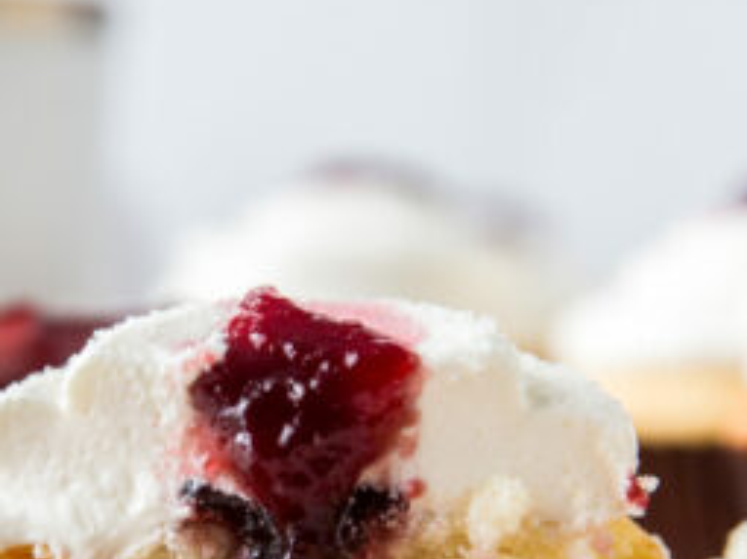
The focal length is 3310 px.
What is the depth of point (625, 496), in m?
0.310
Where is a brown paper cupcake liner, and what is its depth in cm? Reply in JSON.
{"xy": [692, 501], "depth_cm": 45.4}
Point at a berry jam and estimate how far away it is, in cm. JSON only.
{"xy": [294, 531], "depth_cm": 30.6}
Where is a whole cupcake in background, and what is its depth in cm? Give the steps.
Position in the image: (376, 247)
Endpoints: (186, 235), (563, 273)
Apparent span = √((563 - 186)² + (273 - 235)²) = 379 px
True span ≈ 6.6 cm
Distance = focal length · true span / apparent span = 3310 · 6.6 / 379 = 57.6 cm
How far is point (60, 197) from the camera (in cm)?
61.9
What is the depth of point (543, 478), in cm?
30.9
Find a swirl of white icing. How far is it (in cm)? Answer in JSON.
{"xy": [716, 279], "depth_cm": 47.8}
